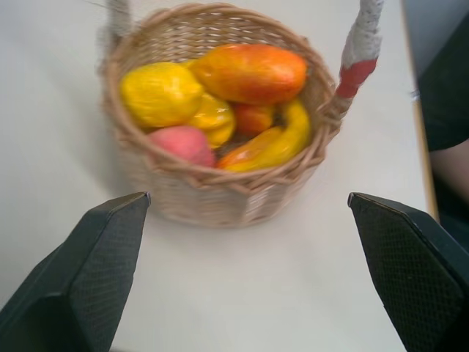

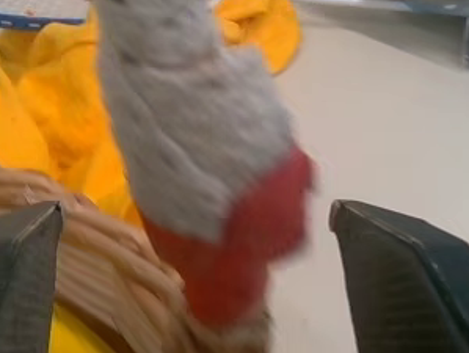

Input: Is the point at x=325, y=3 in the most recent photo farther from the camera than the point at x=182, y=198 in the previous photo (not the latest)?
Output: Yes.
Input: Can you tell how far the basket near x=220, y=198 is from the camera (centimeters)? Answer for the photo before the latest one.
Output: ~20.6 centimeters.
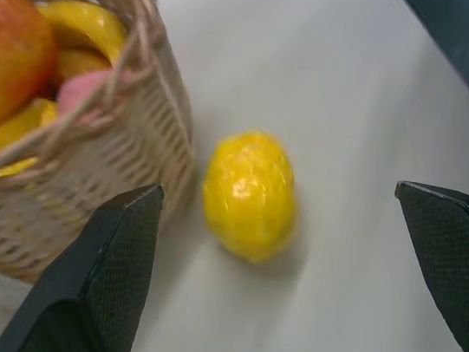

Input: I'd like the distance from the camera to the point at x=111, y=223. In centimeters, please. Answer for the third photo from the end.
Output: ~7.0 centimeters.
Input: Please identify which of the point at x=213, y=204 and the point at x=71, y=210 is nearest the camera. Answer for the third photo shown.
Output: The point at x=71, y=210.
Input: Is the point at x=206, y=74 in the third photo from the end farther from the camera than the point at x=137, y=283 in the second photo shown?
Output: Yes.
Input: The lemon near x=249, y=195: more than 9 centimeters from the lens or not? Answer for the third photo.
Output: Yes.
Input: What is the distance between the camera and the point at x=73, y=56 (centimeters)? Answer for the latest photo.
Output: ~21.9 centimeters.
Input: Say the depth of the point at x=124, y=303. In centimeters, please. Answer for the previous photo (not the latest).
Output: ~16.4 centimeters.
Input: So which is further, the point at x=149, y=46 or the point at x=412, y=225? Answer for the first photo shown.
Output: The point at x=149, y=46.
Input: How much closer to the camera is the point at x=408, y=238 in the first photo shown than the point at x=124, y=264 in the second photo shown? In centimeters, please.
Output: 8.9 centimeters.
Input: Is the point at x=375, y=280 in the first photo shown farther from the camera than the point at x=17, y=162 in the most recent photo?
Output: No.
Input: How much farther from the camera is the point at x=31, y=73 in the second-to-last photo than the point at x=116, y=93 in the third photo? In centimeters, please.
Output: 18.3 centimeters.
